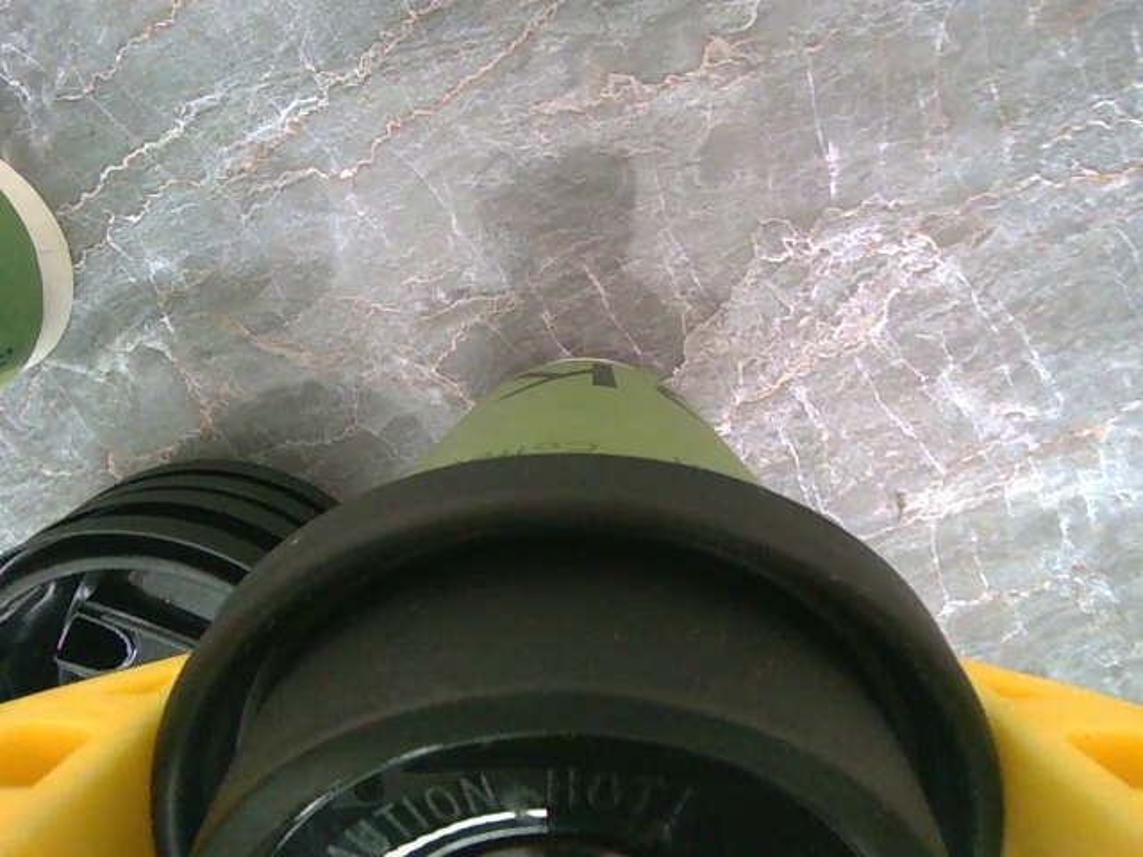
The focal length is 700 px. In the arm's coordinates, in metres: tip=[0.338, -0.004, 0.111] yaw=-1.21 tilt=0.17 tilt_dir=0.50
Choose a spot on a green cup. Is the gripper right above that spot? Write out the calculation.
Green cup: at (38, 293)
Spot straight below the gripper: (589, 452)
Gap right in the image ≈ -0.126 m
Gap up in the image ≈ 0.044 m
Image right, in the arm's axes = (cos(yaw), sin(yaw)) = (cos(-1.21), sin(-1.21)) = (0.353, -0.936)
Image up, in the arm's axes = (-sin(yaw), cos(yaw)) = (0.936, 0.353)
Move = gap right × image right + gap up × image up = -0.126 × (0.353, -0.936) + 0.044 × (0.936, 0.353) = (-0.003, 0.133) m
Target = tip + move = (0.338, -0.004) + (-0.003, 0.133) = (0.335, 0.129) m
Length of the move = √((-0.003)² + 0.133²) = 0.133 m
Lined up (within 0.02 m)? 0.133 ≥ 0.02, so no
